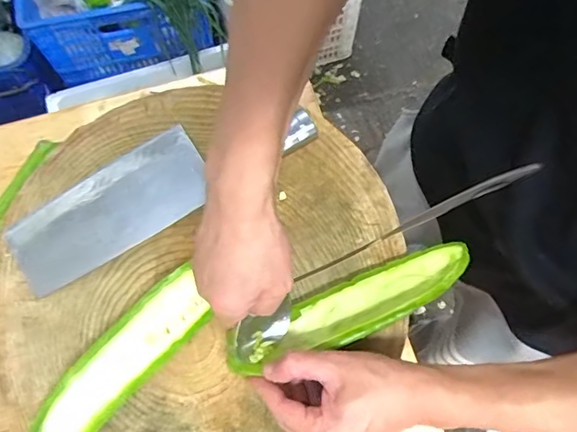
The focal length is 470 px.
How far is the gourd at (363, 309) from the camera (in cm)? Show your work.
Edge pixels: (228, 364), (470, 257)
Actual span ≈ 24.0 cm
Span in the image = sqrt((470 - 228)^2 + (364 - 257)^2) = 265 px
Distance = focal length * actual span / span in the image = 470 * 24.0 / 265 = 42.6 cm
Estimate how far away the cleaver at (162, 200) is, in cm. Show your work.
Edge pixels: (25, 277), (303, 109)
Actual span ≈ 33.5 cm
Span in the image = sqrt((303 - 25)^2 + (277 - 109)^2) = 325 px
Distance = focal length * actual span / span in the image = 470 * 33.5 / 325 = 48.4 cm
